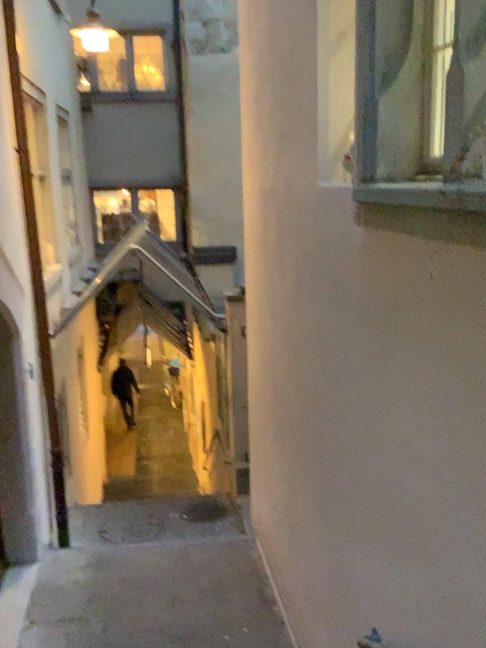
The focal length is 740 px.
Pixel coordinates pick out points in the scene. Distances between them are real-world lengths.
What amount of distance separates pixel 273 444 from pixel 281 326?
35.5 inches

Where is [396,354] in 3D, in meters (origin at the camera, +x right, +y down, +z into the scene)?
(0.52, 0.10, 2.50)

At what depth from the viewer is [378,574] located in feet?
9.28

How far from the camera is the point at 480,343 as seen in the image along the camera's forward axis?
1853 mm

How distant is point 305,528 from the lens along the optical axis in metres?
4.15

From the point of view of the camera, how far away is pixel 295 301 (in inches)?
162

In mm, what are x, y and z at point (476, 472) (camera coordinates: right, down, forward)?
(605, 386, 1901)

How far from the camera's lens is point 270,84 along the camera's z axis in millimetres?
4710

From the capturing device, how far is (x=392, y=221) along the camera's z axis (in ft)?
8.25

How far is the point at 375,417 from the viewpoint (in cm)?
278

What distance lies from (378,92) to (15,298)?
3.06 metres

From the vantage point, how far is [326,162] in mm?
3422

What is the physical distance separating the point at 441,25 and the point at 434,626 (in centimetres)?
203

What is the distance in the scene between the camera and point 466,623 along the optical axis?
2.01m

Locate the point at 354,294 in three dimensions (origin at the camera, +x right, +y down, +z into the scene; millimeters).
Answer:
(446, -117, 2977)
